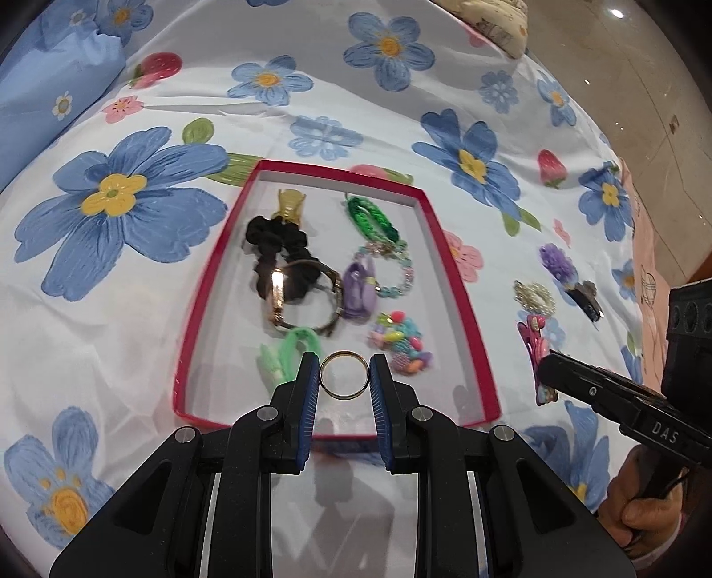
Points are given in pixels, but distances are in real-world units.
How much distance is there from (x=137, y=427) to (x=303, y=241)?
0.638ft

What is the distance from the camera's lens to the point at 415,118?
45.1 centimetres

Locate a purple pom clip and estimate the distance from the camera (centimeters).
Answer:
(558, 264), 37.9 centimeters

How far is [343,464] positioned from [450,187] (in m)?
0.412

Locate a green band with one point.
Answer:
(371, 218)

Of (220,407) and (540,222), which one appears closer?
(220,407)

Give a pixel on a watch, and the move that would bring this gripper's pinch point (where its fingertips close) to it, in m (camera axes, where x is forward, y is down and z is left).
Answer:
(307, 298), offset (0.090, -0.030, 0.029)

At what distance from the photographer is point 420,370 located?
202 millimetres

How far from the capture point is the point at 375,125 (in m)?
0.419

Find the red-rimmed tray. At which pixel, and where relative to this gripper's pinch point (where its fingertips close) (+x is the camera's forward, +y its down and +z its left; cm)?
(463,293), offset (10.1, -3.4, -10.8)

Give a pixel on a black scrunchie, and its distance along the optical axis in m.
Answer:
(276,248), 0.222 m

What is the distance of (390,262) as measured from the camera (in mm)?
268

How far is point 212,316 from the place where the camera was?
0.184m

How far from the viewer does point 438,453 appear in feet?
0.203

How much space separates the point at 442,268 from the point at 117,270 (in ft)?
0.992

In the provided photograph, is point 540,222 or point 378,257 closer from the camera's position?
point 378,257

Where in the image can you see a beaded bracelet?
[392,276]

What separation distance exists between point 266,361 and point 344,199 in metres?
0.218

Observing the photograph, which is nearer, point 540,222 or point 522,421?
point 522,421

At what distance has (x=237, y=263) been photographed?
0.220 meters

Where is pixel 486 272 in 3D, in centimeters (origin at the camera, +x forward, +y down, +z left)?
(31.1, -2.5, -17.9)

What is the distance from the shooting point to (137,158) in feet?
0.801

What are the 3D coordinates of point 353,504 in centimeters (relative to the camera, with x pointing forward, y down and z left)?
(12.4, 12.3, -0.6)
